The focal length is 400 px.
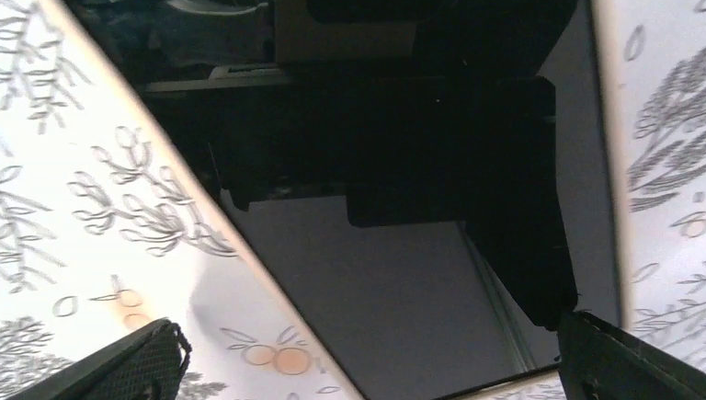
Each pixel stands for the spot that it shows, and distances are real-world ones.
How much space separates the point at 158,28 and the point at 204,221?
0.133 feet

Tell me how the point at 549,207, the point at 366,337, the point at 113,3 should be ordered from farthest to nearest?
the point at 366,337
the point at 549,207
the point at 113,3

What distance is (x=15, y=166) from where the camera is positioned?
0.082m

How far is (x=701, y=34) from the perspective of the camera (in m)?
0.070

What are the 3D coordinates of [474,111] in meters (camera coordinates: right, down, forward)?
(0.024, -0.018, 0.078)

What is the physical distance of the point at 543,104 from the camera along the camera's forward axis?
77 millimetres

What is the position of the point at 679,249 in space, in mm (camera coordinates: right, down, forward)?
(85, 13, 98)

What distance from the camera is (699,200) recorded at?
90 millimetres

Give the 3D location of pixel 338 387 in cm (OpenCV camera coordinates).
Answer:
(-0.4, 6.0, 12.6)

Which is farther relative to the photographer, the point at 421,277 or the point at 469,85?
the point at 421,277

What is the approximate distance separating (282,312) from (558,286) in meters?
0.074

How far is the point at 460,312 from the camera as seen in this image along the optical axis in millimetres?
108

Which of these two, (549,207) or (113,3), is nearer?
(113,3)

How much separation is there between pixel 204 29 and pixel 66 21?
23 millimetres

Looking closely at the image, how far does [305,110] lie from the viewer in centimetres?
7.7

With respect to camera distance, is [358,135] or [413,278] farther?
[413,278]

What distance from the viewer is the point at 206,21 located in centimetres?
6.8

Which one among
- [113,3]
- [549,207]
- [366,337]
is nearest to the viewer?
[113,3]

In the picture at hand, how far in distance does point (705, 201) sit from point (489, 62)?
67mm

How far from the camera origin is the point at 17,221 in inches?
3.51

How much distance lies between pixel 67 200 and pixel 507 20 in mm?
97

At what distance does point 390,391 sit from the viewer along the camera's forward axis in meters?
0.127

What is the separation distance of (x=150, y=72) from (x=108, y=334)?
7.7cm
